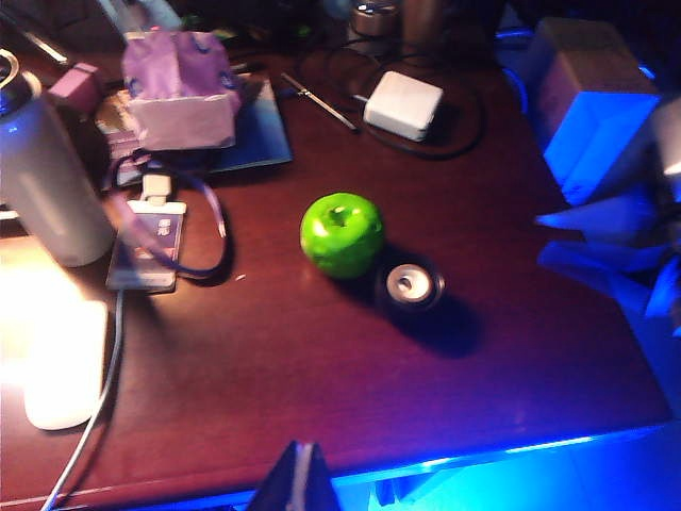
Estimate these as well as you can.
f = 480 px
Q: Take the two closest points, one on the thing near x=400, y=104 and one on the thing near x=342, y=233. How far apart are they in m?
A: 0.17
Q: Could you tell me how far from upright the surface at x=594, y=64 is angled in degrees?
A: 89
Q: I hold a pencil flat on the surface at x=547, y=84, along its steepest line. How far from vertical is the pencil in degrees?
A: 4
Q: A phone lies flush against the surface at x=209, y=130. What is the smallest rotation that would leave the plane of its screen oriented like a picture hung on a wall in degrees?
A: 6
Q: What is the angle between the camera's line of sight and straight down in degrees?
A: 33
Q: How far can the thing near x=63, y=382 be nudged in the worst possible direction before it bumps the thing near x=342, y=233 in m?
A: 0.18
